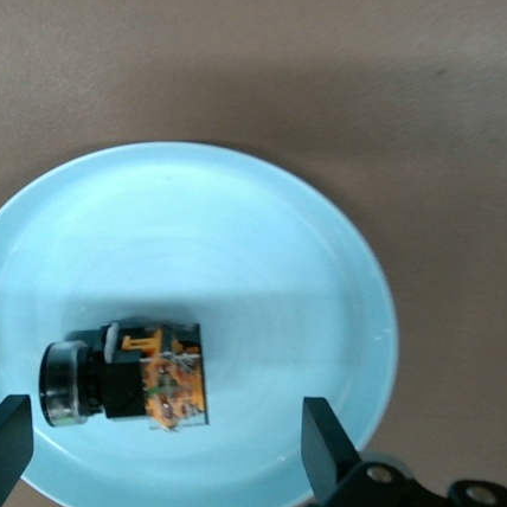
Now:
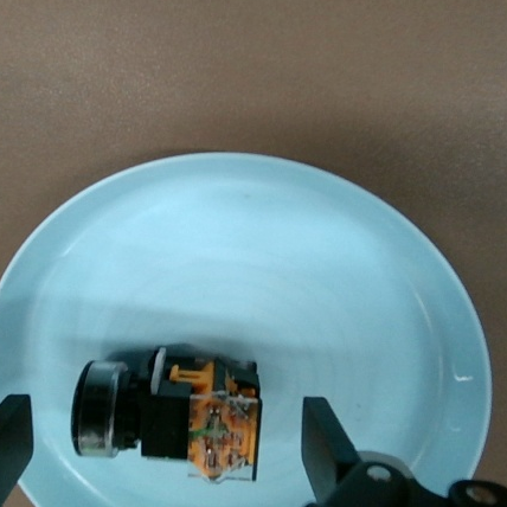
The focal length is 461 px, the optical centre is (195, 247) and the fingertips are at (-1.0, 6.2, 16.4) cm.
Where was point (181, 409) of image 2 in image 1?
[134, 372]
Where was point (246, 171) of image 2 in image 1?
[164, 156]
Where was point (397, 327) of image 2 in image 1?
[316, 278]
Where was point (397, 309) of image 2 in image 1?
[314, 263]
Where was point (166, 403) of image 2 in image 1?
[120, 369]
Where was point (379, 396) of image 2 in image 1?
[309, 339]
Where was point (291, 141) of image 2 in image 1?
[202, 122]
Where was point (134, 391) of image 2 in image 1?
[92, 363]
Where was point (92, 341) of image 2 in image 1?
[51, 324]
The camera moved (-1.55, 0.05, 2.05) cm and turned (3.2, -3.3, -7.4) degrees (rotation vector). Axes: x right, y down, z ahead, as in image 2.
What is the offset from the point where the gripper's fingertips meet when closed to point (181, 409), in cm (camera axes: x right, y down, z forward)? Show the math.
Match in image 1: (134, 372)
Lens distortion: small
Corrected for the turn = (134, 372) rotated by (-3.2, 3.3, 7.4) degrees = (143, 392)
Disparity in x = 143 - 181 = -38 px
Pixels from centre = 143 - 195 = -52 px
Depth = (focal length * move right - pixels from centre * move ahead) / disparity = (461 * (-1.55) - (-52) * 2.05) / (-38) = (-714.55 - (-106.6)) / (-38) = -607.95 / (-38) = 16.0 cm
Right of the camera = (x - centre x) * depth / focal length = (181 - 195) * 16.0 / 461 = -0.5 cm
Down from the camera = (y - centre y) * depth / focal length = (409 - 247) * 16.0 / 461 = 5.6 cm
Offset = (right, down, depth) - fingertips = (-0.5, 5.6, 16.0) - (-1.0, 6.2, 16.4) = (0.5, -0.6, -0.4) cm
Between the fingers? yes
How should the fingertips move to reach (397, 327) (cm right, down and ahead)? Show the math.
Match in image 1: (316, 278)
Lens distortion: small
Corrected for the turn = (316, 278) rotated by (-3.2, 3.3, 7.4) degrees = (339, 322)
Disparity in x = 339 - 397 = -58 px
Pixels from centre = 339 - 195 = 144 px
Depth = (focal length * move right - pixels from centre * move ahead) / disparity = (461 * (-1.55) - 144 * 2.05) / (-58) = (-714.55 - 295.2) / (-58) = -1009.75 / (-58) = 17.4 cm
Right of the camera = (x - centre x) * depth / focal length = (397 - 195) * 17.4 / 461 = 7.6 cm
Down from the camera = (y - centre y) * depth / focal length = (327 - 247) * 17.4 / 461 = 3.0 cm
Offset = (right, down, depth) - fingertips = (7.6, 3.0, 17.4) - (-1.0, 6.2, 16.4) = (8.6, -3.2, 1.0) cm
Between the fingers? no
